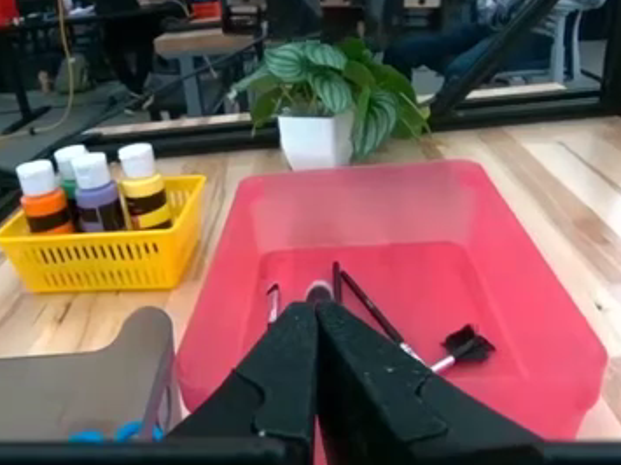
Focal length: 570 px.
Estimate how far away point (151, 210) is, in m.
0.47
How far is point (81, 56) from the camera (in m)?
4.77
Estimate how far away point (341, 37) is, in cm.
48.6
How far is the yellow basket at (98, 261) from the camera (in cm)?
46.1
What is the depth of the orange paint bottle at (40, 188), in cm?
45.6
